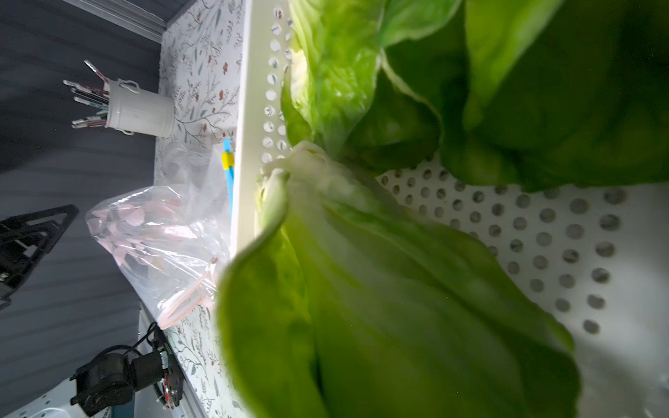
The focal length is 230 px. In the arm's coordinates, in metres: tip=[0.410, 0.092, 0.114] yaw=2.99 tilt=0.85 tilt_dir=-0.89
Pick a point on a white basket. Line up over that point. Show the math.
White basket: pixel (600, 311)
Going straight down, the gripper lands at: (414, 288)
Offset right in the picture ~ 0.089 m
Offset up in the picture ~ 0.007 m, ignoring height (the point only appears below the landing spot because of the viewpoint)
Picture right, in the arm's axes = (cos(yaw), sin(yaw)) = (cos(2.99), sin(2.99)) = (-0.989, 0.151)
Picture up, in the arm's axes = (-sin(yaw), cos(yaw)) = (-0.151, -0.989)
Move = offset right * picture right + offset up * picture up = 0.089 * (-0.989, 0.151) + 0.007 * (-0.151, -0.989) = (-0.089, 0.007) m
Target = tip + move = (0.410, 0.092) + (-0.089, 0.007) = (0.321, 0.099) m
Length of the move = sqrt((-0.089)**2 + 0.007**2) = 0.089 m
Already lined up (within 0.02 m)? 0.089 >= 0.02, so no
